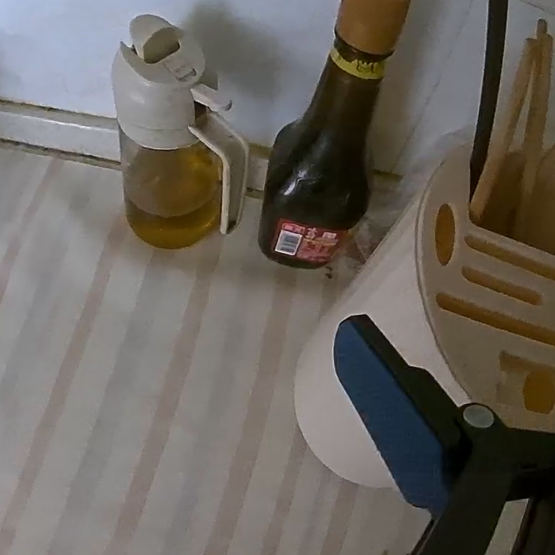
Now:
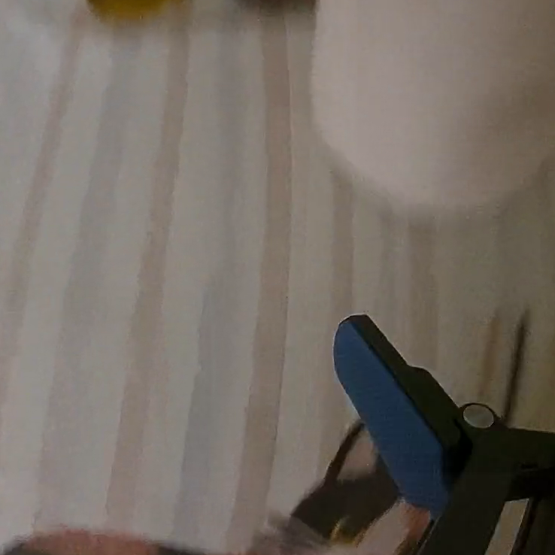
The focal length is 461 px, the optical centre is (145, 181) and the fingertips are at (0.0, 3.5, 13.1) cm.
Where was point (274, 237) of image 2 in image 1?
[238, 474]
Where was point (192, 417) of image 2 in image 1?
out of view
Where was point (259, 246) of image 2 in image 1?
[226, 479]
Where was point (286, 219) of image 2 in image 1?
[250, 463]
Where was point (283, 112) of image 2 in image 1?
[270, 375]
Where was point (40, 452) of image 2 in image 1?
out of view
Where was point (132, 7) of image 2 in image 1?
[167, 243]
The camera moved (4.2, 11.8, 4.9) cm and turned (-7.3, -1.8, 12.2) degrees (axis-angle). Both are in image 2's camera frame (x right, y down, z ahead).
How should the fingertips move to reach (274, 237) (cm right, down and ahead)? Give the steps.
Match in image 1: (238, 474)
Lens distortion: too large to triangulate
Depth ~ 23.3 cm
Right of the camera ~ 6.7 cm
Down from the camera ~ 2.9 cm
From the fingertips = (right, down, depth) - fingertips = (6.7, 2.9, 23.3) - (0.0, 3.5, 13.1) = (6.7, -0.6, 10.2) cm
If I closed now, would that point be between the fingertips? no
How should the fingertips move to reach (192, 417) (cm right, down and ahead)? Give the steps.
Match in image 1: out of view, so can't triangulate
Depth ~ 20.2 cm
Right of the camera ~ 2.3 cm
Down from the camera ~ 11.4 cm
From the fingertips = (right, down, depth) - fingertips = (2.3, 11.4, 20.2) - (0.0, 3.5, 13.1) = (2.3, 7.9, 7.1) cm
If I closed now, would that point be between the fingertips? no
